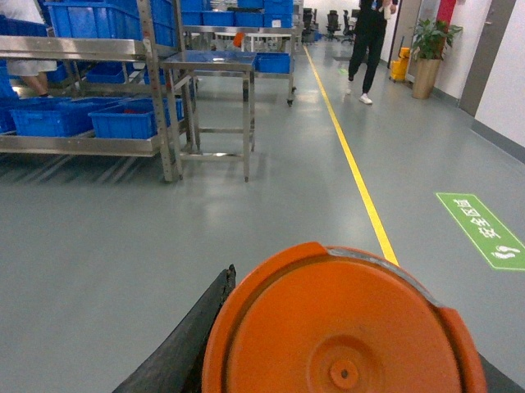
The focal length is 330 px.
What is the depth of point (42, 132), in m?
2.043
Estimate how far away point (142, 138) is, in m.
2.035
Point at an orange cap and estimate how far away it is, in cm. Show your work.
Location: (340, 327)
Edge pixels: (216, 317), (461, 317)
Size in pixels = 461 - 216 = 245 px
True size ≈ 5.1 cm
Distance from the camera = focal length * true size / size in pixels = 330 * 5.1 / 245 = 6.9 cm
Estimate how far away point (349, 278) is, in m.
0.070
